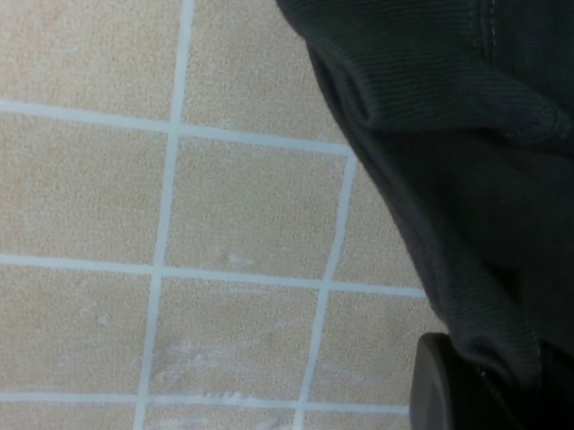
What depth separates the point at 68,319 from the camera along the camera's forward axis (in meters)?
0.16

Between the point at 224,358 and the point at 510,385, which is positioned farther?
the point at 224,358

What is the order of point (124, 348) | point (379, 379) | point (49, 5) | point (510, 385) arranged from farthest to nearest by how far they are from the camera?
point (379, 379), point (124, 348), point (49, 5), point (510, 385)

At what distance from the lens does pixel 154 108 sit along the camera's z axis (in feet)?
0.49

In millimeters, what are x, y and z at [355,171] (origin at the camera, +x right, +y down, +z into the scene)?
(19, -12, 166)

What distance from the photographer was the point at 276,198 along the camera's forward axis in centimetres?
16.3

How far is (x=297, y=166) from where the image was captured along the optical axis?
6.38 inches

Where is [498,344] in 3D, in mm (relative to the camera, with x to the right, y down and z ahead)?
(37, 23, 107)

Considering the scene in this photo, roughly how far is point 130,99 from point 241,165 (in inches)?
1.30

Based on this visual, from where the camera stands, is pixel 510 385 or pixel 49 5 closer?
pixel 510 385

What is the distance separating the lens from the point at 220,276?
0.17m

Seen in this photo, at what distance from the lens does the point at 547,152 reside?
0.16 m

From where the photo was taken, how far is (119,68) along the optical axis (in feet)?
0.47

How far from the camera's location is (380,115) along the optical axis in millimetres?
139

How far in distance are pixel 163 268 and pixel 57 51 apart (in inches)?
2.41

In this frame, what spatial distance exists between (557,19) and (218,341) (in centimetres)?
12.2

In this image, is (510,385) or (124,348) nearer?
(510,385)

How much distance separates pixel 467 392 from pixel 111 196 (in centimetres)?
9.8

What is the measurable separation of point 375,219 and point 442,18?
0.06 m

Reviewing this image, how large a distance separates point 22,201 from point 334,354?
0.323ft

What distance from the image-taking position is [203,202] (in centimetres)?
15.9

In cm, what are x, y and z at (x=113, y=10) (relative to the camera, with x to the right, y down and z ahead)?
(-4.1, -4.8, 14.0)

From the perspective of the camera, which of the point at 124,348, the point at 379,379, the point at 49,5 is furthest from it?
the point at 379,379
